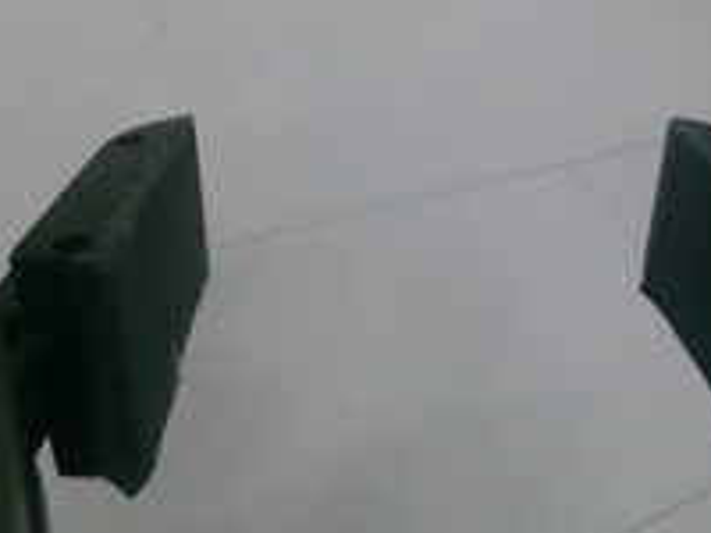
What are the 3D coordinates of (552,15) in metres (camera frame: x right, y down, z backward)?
(0.069, -0.088, -0.267)

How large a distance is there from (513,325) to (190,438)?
7.6 centimetres

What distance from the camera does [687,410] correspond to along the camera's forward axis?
169mm

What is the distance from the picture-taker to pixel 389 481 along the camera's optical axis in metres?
0.150

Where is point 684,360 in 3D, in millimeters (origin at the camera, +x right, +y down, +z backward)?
(77, 22, -178)

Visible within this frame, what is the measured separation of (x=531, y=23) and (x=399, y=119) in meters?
0.077

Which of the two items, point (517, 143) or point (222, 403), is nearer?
point (222, 403)

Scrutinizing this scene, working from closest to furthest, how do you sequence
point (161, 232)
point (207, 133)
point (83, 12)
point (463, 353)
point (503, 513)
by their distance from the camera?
point (161, 232) → point (503, 513) → point (463, 353) → point (207, 133) → point (83, 12)

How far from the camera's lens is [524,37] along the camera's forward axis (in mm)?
255

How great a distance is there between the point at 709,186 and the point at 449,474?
3.11 inches

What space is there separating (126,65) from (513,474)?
5.87 inches

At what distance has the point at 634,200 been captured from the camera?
210mm

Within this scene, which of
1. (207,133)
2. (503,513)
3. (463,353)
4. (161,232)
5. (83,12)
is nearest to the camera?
(161,232)

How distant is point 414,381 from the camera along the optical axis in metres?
0.164

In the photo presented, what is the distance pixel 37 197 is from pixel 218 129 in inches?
1.91

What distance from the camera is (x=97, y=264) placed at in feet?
0.255

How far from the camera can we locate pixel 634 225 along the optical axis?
0.670ft

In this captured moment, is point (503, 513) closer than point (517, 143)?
Yes

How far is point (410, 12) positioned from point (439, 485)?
0.164 metres

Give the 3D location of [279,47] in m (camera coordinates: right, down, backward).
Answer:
(-0.023, -0.065, -0.230)

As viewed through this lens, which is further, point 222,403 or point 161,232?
point 222,403

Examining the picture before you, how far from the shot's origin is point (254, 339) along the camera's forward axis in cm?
16.6

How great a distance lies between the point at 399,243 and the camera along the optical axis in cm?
18.9
